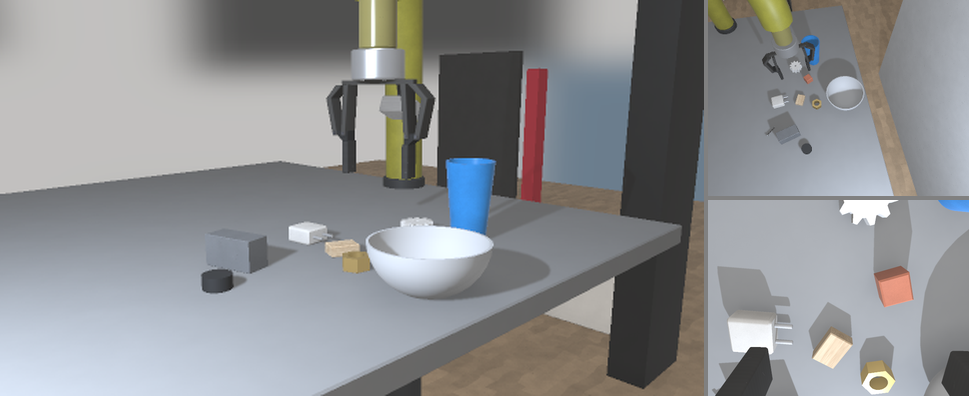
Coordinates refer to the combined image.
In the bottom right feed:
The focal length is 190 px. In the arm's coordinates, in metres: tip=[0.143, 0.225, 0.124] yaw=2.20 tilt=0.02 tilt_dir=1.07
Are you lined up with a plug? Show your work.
Plug: at (755, 330)
Spot straight below the gripper: (848, 293)
Error right in the image ≈ -0.088 m
Error up in the image ≈ -0.031 m
Image right, in the arm's axes = (cos(yaw), sin(yaw)) = (cos(2.20), sin(2.20)) = (-0.589, 0.808)
Image up, in the arm's axes = (-sin(yaw), cos(yaw)) = (-0.808, -0.589)
Move = error right × image right + error up × image up = -0.088 × (-0.589, 0.808) + (-0.031) × (-0.808, -0.589) = (0.077, -0.053) m
Target = tip + move = (0.143, 0.225) + (0.077, -0.053) = (0.220, 0.172) m
Distance to move = √(0.077² + (-0.053)²) = 0.093 m
Lined up (within 0.02 m)? 0.093 ≥ 0.02, so no
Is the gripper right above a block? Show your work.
Block: at (894, 286)
Spot straight below the gripper: (848, 293)
Error right in the image ≈ 0.036 m
Error up in the image ≈ 0.017 m
Image right, in the arm's axes = (cos(yaw), sin(yaw)) = (cos(2.20), sin(2.20)) = (-0.589, 0.808)
Image up, in the arm's axes = (-sin(yaw), cos(yaw)) = (-0.808, -0.589)
Move = error right × image right + error up × image up = 0.036 × (-0.589, 0.808) + 0.017 × (-0.808, -0.589) = (-0.035, 0.019) m
Target = tip + move = (0.143, 0.225) + (-0.035, 0.019) = (0.108, 0.244) m
Distance to move = √((-0.035)² + 0.019²) = 0.040 m
Lined up (within 0.02 m)? 0.040 ≥ 0.02, so no
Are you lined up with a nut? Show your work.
Nut: at (877, 382)
Spot straight below the gripper: (848, 293)
Error right in the image ≈ 0.038 m
Error up in the image ≈ -0.109 m
Image right, in the arm's axes = (cos(yaw), sin(yaw)) = (cos(2.20), sin(2.20)) = (-0.589, 0.808)
Image up, in the arm's axes = (-sin(yaw), cos(yaw)) = (-0.808, -0.589)
Move = error right × image right + error up × image up = 0.038 × (-0.589, 0.808) + (-0.109) × (-0.808, -0.589) = (0.066, 0.095) m
Target = tip + move = (0.143, 0.225) + (0.066, 0.095) = (0.209, 0.320) m
Distance to move = √(0.066² + 0.095²) = 0.116 m
Lined up (within 0.02 m)? 0.116 ≥ 0.02, so no
